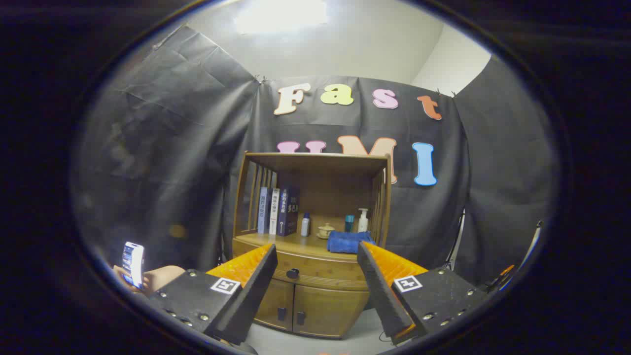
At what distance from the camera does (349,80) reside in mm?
1079

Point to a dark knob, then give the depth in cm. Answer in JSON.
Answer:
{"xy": [293, 273], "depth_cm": 47.4}

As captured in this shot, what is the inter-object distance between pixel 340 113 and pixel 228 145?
2.638ft

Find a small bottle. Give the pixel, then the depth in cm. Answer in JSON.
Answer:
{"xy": [305, 225], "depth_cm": 80.6}

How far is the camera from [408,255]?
0.827m

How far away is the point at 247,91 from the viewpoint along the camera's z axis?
104.0 cm

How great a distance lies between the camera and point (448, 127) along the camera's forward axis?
91.2cm

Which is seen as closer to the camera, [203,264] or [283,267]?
[283,267]

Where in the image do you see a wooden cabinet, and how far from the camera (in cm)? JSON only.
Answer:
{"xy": [315, 276], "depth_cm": 48.5}

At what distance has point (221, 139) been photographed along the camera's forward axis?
865 mm

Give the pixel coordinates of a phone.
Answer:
(133, 264)

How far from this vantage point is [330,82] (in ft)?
3.595

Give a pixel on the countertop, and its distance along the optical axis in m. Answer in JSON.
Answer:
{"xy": [296, 242], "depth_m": 0.664}

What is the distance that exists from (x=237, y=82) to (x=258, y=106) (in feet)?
1.102

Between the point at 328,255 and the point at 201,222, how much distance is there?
787mm

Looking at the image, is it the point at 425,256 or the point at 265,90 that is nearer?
the point at 425,256

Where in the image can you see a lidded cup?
[326, 230]

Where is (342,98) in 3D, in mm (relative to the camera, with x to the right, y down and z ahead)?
(173, -743, 1047)

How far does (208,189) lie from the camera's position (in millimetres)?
817

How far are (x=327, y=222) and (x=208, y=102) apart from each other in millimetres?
1164

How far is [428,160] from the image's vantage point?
2.949 feet

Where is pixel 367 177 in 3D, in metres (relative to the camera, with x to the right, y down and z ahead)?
(0.269, -0.045, 0.875)
